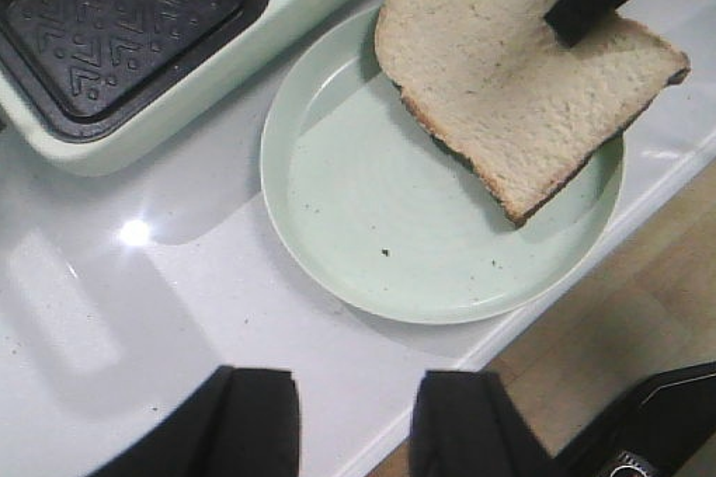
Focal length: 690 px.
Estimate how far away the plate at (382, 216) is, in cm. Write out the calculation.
Actual span ~ 17.6 cm
Opposite edges: (271, 107), (572, 267)
Apparent span = sqrt((572 - 271)**2 + (267 - 107)**2) = 341 px
Distance from the camera = focal length * actual span / apparent span = 690 * 17.6 / 341 = 35.6 cm
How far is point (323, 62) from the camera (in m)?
0.382
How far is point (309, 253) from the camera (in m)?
0.362
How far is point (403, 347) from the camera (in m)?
0.349
